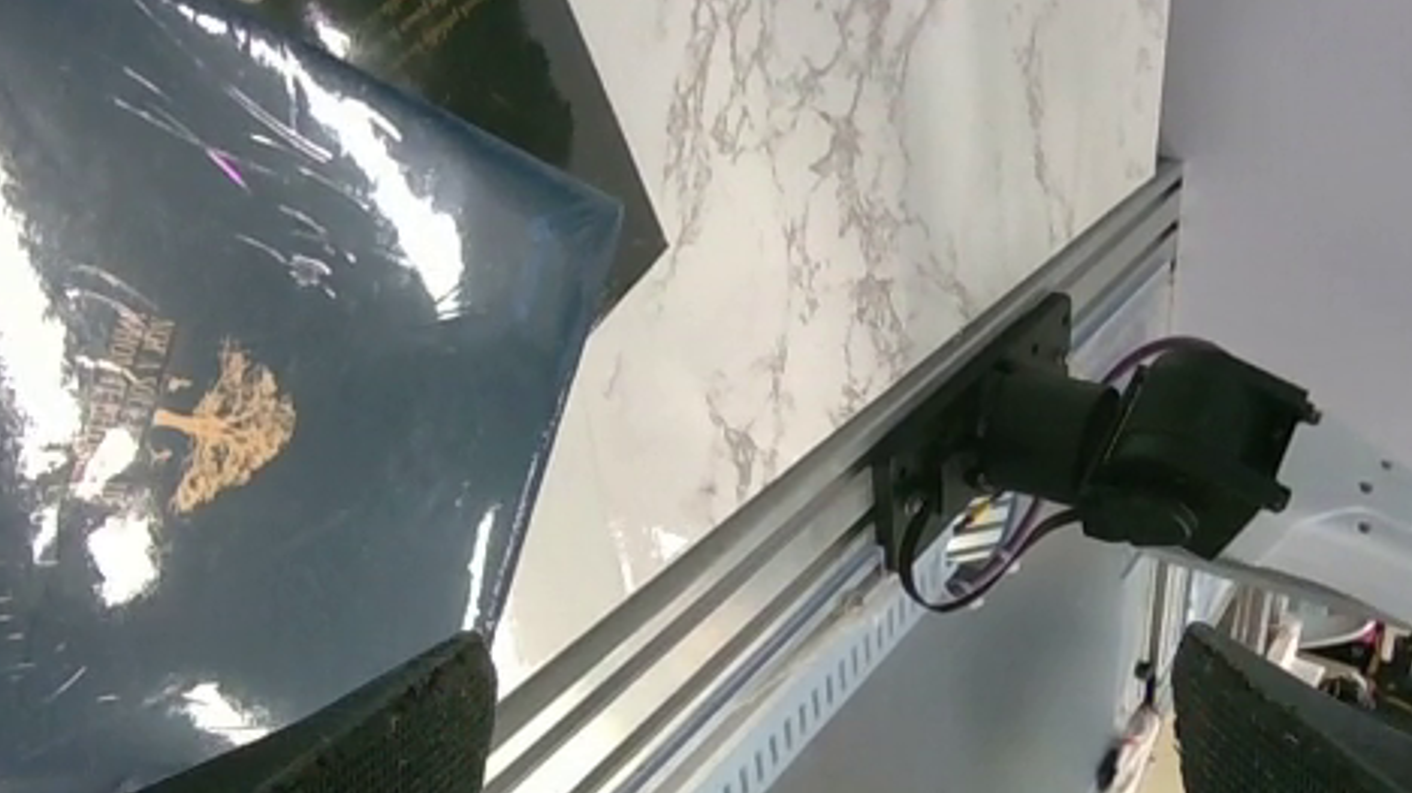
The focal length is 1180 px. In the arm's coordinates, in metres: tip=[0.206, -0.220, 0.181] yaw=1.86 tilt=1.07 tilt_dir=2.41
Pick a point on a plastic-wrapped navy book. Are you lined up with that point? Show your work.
Plastic-wrapped navy book: at (221, 321)
Going straight down, the gripper lands at: (213, 438)
Gap right in the image ≈ 0.005 m
Gap up in the image ≈ 0.021 m
Image right, in the arm's axes = (cos(yaw), sin(yaw)) = (cos(1.86), sin(1.86)) = (-0.285, 0.958)
Image up, in the arm's axes = (-sin(yaw), cos(yaw)) = (-0.958, -0.285)
Move = gap right * image right + gap up * image up = 0.005 * (-0.285, 0.958) + 0.021 * (-0.958, -0.285) = (-0.022, -0.001) m
Target = tip + move = (0.206, -0.220) + (-0.022, -0.001) = (0.184, -0.221) m
Length of the move = sqrt((-0.022)^2 + (-0.001)^2) = 0.022 m
Lined up (within 0.02 m)? 0.022 >= 0.02, so no
